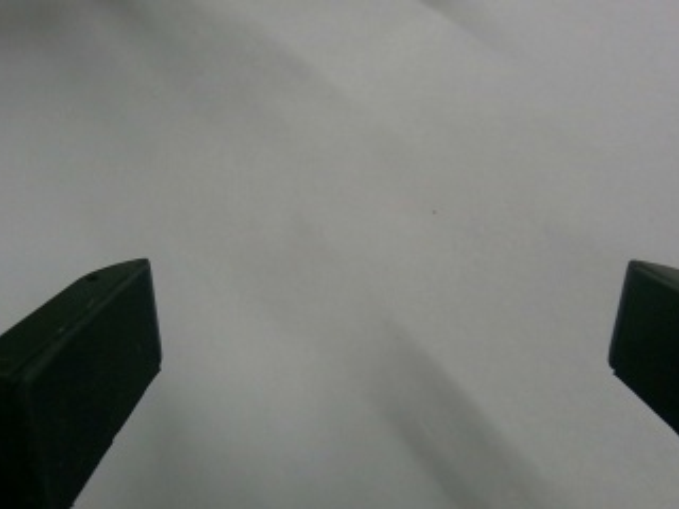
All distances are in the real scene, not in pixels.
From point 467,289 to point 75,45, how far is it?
0.823 ft

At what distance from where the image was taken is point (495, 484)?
0.143 meters

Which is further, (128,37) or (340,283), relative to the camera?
(128,37)

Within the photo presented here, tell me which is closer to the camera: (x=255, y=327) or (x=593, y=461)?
(x=593, y=461)

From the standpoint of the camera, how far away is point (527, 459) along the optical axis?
14.6 centimetres

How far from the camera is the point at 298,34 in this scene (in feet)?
0.800

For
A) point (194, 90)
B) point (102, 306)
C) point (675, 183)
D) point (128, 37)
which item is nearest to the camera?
point (102, 306)

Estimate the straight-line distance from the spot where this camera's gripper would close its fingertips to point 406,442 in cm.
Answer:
6.7

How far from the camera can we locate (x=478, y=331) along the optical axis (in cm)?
16.5

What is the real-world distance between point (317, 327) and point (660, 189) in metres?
0.148

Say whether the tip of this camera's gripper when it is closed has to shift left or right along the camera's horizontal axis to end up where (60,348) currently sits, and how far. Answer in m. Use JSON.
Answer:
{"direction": "left", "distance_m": 0.047}

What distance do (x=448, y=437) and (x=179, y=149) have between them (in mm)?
168

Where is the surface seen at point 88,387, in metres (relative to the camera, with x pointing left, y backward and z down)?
(0.038, -0.069, 0.020)

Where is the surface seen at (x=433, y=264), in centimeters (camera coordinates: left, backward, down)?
(-3.6, -17.8, 0.4)

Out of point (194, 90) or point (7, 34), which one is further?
point (7, 34)

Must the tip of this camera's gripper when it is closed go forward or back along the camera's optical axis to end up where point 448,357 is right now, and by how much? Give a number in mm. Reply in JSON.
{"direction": "forward", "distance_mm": 50}

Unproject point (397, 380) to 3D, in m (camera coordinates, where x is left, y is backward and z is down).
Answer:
(-0.020, -0.160, 0.044)

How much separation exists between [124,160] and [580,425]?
0.216m

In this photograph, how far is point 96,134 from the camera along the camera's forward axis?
22.4cm

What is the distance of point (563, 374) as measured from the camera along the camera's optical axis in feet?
0.512

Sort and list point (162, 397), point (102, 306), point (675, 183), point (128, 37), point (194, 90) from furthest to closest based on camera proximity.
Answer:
point (128, 37) → point (194, 90) → point (675, 183) → point (162, 397) → point (102, 306)

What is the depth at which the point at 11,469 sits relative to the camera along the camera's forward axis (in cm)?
5.7

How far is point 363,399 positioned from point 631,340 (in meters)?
0.090

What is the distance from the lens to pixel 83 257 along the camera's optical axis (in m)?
0.193

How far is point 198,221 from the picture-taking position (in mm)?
196

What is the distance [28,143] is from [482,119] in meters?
0.219

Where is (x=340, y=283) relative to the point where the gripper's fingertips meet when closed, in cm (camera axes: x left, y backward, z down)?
(0.8, -6.6, 0.3)
